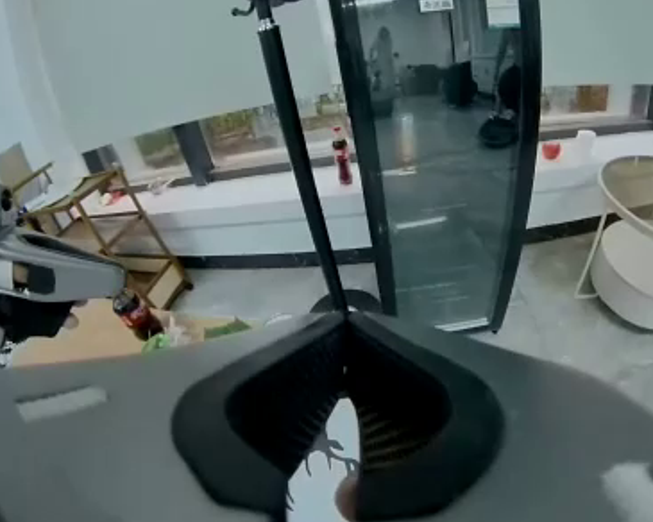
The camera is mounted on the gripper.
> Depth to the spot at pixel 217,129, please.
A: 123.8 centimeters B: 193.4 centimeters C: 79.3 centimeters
A: 123.8 centimeters
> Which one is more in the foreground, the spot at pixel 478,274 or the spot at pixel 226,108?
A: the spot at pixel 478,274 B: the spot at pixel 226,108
A: the spot at pixel 478,274
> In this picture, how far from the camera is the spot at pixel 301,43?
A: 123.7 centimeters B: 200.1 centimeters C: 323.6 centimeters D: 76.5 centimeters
D: 76.5 centimeters
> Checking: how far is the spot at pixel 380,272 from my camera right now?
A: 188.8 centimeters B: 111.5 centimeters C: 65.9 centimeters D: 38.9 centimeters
C: 65.9 centimeters
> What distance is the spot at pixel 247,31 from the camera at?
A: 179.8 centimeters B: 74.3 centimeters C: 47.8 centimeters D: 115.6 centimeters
B: 74.3 centimeters
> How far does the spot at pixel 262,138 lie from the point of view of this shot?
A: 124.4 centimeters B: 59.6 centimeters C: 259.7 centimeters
A: 124.4 centimeters
